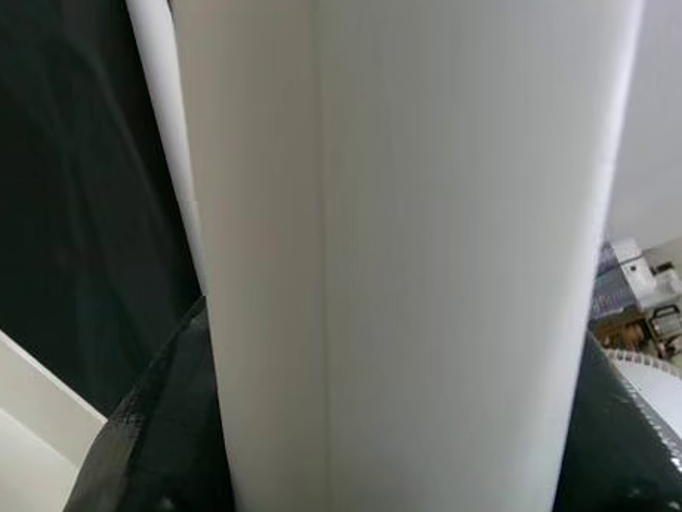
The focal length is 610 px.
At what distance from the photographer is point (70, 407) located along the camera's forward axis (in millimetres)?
215

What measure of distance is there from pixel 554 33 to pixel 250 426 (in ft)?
0.146

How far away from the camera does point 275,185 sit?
2.25 inches

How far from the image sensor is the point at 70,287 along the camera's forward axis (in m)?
0.248

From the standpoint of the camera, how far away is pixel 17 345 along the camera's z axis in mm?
212

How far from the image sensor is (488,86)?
5.2 centimetres

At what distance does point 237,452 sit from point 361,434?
14 millimetres

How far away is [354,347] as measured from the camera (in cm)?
5.7

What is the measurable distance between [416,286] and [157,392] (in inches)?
1.16

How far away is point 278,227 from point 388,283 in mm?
12

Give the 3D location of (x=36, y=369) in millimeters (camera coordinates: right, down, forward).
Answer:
(-111, 41, 213)

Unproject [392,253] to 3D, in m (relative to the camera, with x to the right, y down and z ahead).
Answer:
(0.005, 0.000, 0.057)

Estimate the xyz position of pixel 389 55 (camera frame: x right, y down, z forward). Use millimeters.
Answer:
(4, -17, 51)

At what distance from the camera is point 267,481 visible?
2.28 inches

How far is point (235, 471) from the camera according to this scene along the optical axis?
0.197 ft

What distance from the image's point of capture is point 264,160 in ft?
0.186
